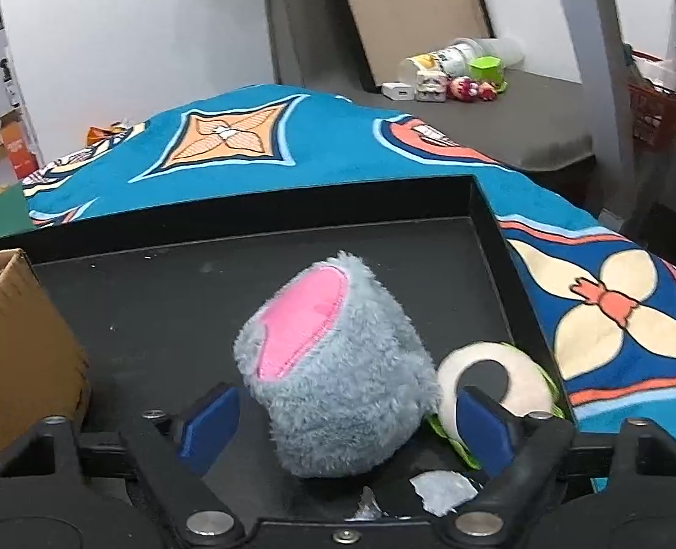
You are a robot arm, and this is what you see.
blue patterned blanket visible: true
the small pale scrap at column 441, row 491 distance from viewpoint: 14.3 cm
farther from lens, the spot at column 133, row 403 or the spot at column 370, row 355: the spot at column 133, row 403
sensor-to-spot at column 657, row 371 distance: 20.2 cm
black tray visible: true
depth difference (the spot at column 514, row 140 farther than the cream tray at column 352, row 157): not visible
